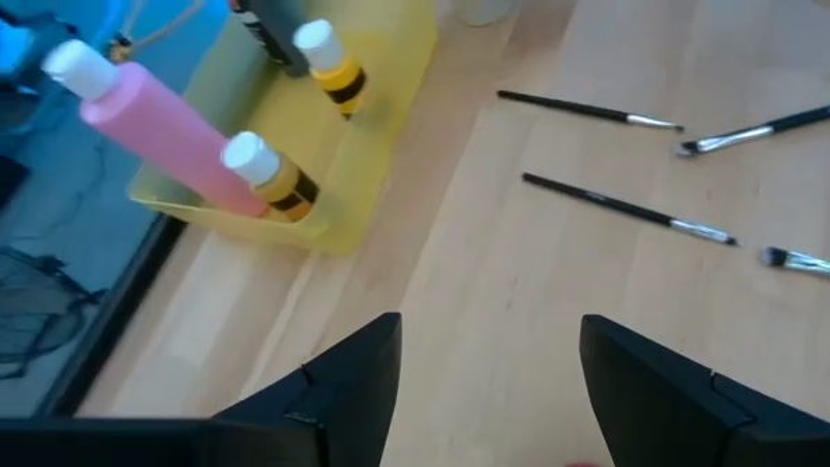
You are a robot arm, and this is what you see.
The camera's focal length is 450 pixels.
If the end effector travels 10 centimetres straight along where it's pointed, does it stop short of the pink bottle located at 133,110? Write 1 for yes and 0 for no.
1
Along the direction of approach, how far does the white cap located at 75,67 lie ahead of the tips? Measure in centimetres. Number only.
18.2
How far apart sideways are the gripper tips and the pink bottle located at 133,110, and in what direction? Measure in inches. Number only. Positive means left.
8.2
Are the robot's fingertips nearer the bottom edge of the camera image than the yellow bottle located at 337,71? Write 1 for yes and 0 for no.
1
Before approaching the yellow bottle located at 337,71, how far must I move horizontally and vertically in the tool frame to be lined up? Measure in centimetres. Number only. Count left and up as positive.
(9.0, 6.9)
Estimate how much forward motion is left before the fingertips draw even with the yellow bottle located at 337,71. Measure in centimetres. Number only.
24.8
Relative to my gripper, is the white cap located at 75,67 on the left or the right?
left
